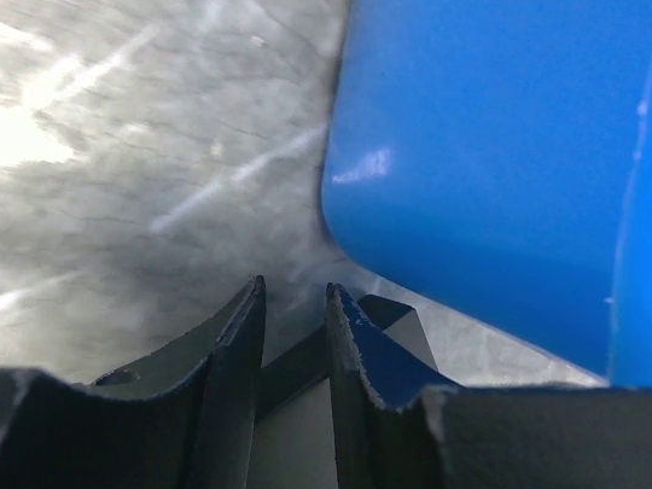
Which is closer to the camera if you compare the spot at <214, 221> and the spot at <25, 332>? the spot at <25, 332>
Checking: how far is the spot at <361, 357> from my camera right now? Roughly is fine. 9 centimeters
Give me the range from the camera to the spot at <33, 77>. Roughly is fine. 12 centimeters
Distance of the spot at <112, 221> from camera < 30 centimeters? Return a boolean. true
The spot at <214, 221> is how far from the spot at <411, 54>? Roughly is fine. 7 centimeters
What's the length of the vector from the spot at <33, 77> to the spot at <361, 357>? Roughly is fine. 11 centimeters
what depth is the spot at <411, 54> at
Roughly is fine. 12 centimeters
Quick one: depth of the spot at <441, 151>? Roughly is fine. 11 centimeters
